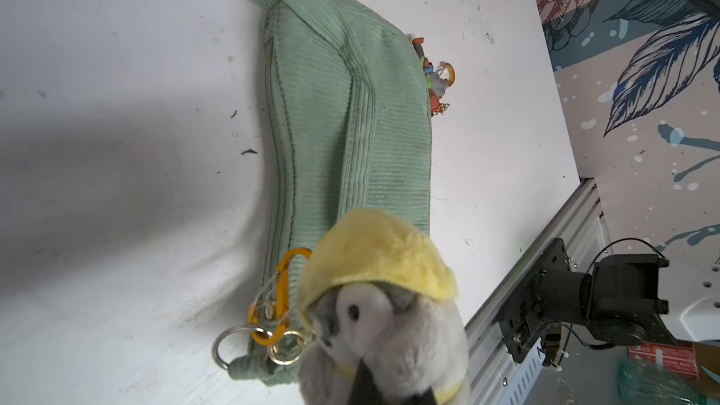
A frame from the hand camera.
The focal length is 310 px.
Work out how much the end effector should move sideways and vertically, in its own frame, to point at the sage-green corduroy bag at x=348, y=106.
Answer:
Left: 35 mm, up: 35 mm
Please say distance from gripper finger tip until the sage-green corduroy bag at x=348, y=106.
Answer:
Approximately 193 mm
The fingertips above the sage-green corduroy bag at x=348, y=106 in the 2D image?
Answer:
No
